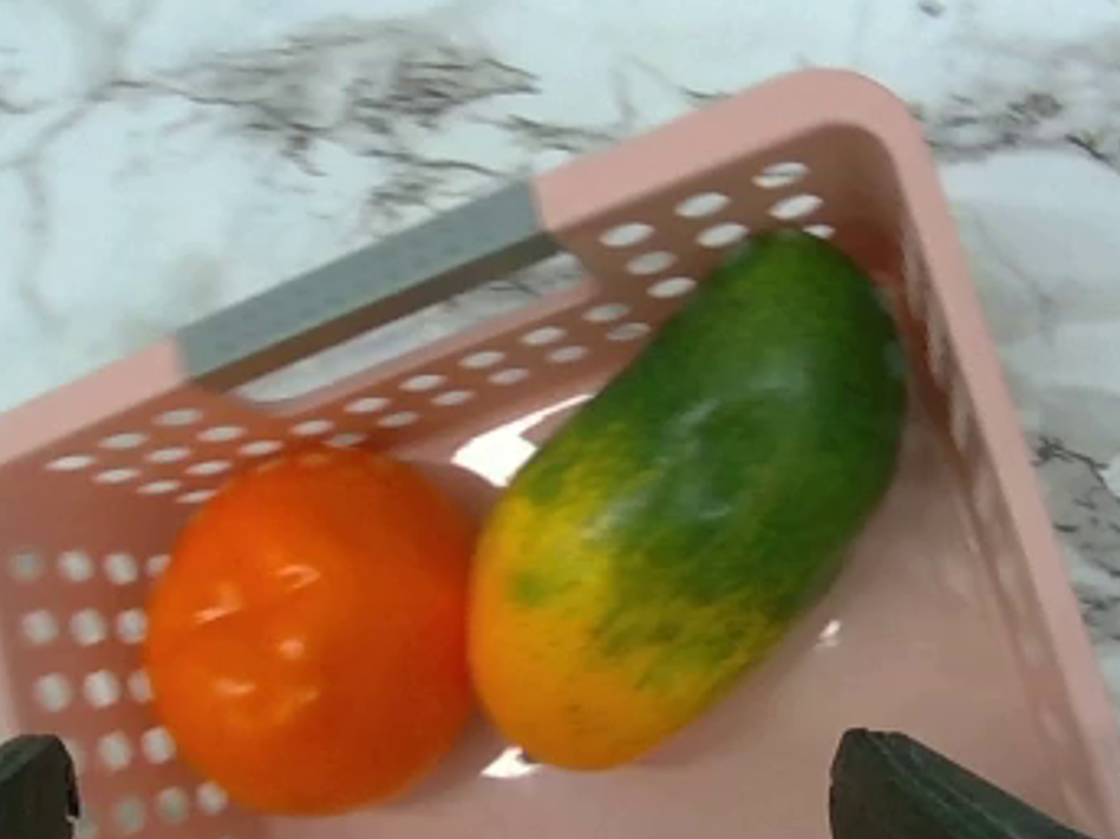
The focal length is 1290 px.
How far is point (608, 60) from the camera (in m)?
0.314
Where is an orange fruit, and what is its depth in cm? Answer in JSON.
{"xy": [311, 595], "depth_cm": 27.4}
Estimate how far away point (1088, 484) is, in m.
0.273
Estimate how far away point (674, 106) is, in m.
0.308
